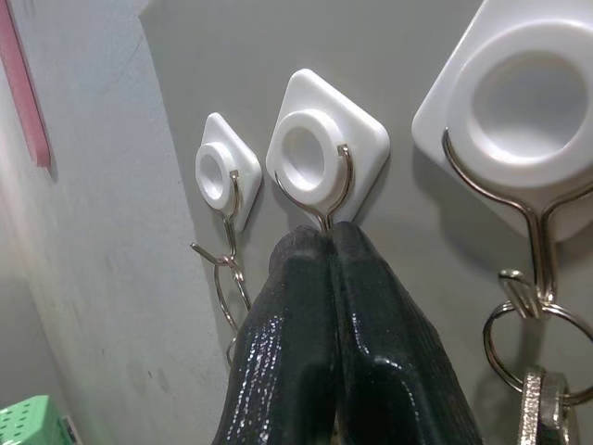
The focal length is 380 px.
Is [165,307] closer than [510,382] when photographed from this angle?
No

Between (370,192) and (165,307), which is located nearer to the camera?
(370,192)

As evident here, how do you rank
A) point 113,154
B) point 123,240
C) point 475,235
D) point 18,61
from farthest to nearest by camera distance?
point 18,61 → point 123,240 → point 113,154 → point 475,235

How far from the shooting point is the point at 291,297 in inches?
2.57

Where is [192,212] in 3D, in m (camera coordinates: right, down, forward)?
(-0.056, -0.002, 0.204)

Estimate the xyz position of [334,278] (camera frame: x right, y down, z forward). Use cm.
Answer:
(0.8, 1.2, 7.5)

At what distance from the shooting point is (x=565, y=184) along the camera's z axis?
68 mm

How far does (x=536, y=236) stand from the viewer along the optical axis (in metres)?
0.073

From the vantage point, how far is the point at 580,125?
0.207 ft

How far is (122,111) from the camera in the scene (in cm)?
24.7

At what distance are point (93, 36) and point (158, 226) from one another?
0.440 ft

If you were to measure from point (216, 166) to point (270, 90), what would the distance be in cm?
4.2

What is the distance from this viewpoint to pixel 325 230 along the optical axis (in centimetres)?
11.9

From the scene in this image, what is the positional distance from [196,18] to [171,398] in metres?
0.322

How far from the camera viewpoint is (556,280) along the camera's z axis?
0.074m

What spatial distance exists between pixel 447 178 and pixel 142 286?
11.56 inches

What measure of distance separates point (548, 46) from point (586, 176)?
0.023m

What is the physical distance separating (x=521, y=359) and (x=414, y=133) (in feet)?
0.186

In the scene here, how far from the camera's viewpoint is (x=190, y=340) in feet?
0.874

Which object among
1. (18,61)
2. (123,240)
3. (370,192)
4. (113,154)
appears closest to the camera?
(370,192)

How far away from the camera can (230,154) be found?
5.78 inches

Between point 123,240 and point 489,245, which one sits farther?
point 123,240

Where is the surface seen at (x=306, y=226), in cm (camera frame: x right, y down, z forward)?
(0.3, 0.3, 10.1)
